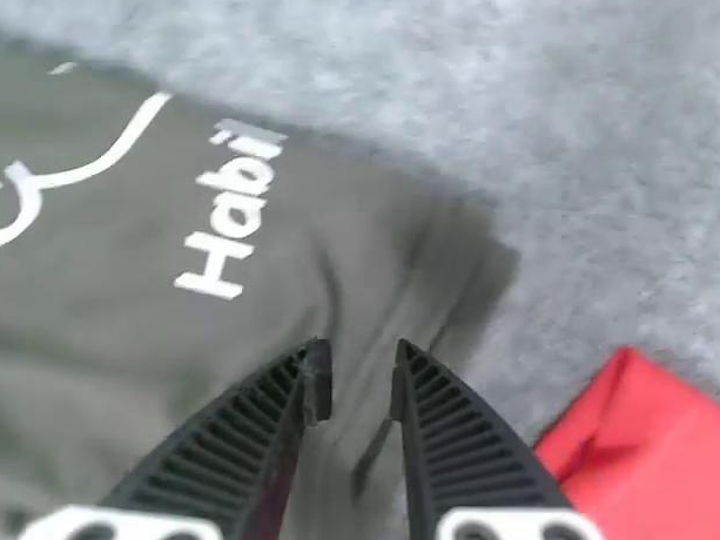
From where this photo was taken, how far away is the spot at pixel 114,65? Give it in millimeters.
Its depth is about 157 mm.
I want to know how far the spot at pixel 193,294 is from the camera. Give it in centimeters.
17.3 cm from the camera.
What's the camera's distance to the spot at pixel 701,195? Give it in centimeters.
18.3 cm from the camera.
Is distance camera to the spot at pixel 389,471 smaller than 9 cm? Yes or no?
no
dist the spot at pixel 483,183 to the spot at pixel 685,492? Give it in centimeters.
Just about 12.9 cm.
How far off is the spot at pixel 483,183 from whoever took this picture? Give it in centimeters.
17.5 cm, roughly.
